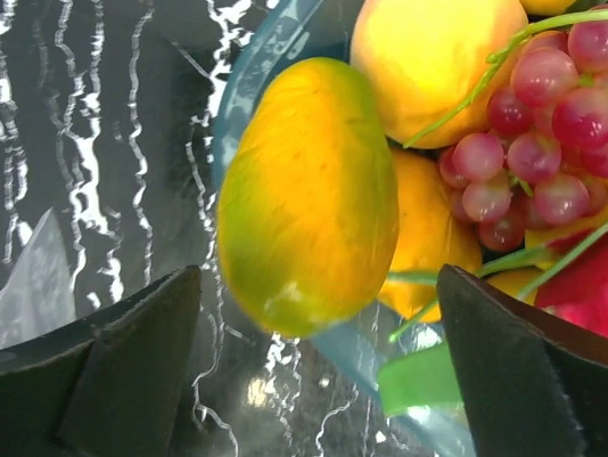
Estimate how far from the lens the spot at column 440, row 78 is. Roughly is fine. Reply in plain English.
Approximately 172 mm.
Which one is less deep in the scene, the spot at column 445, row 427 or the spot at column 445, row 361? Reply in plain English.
That would be the spot at column 445, row 361.
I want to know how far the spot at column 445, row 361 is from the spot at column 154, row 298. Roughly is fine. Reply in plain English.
They're about 102 mm apart.
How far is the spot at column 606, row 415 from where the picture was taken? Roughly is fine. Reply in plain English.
Somewhere near 61 mm.
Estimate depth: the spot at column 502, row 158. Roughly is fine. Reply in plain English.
Roughly 161 mm from the viewpoint.
